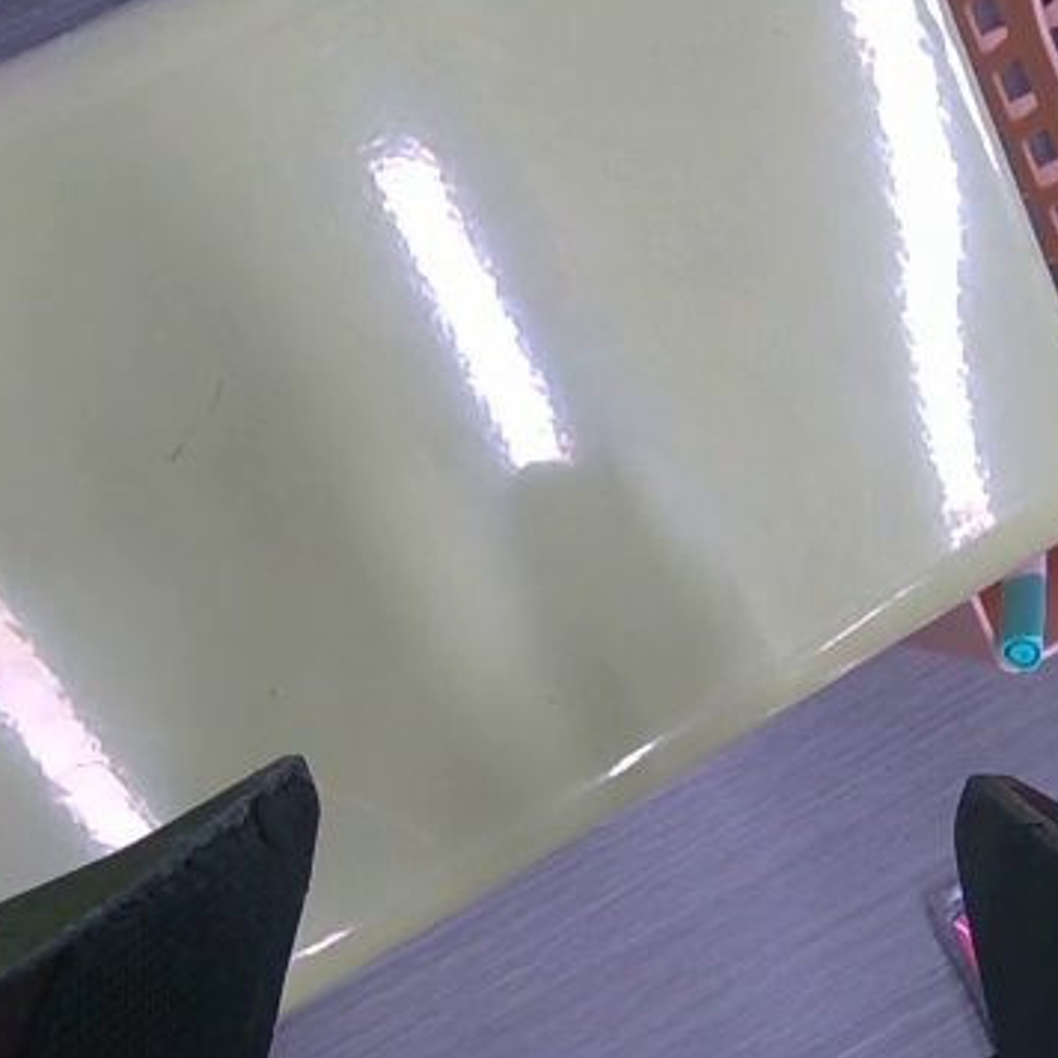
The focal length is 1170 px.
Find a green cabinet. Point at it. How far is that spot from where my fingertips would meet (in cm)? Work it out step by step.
Where the fingertips would meet: pixel (648, 783), depth ≈ 14.9 cm
Green cabinet: pixel (372, 370), depth ≈ 17.8 cm
Forward = object depth - fingertip depth = 17.8 - 14.9 = 2.9 cm
Right of the fingertips ≈ -4.3 cm
Down from the fingertips ≈ -6.0 cm
Straight-line distance = √(forward² + right² + down²) = √(2.9² + (-4.3)² + (-6.0)²) = 7.9 cm
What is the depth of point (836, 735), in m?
0.400
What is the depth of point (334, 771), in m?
0.187
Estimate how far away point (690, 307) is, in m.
0.189
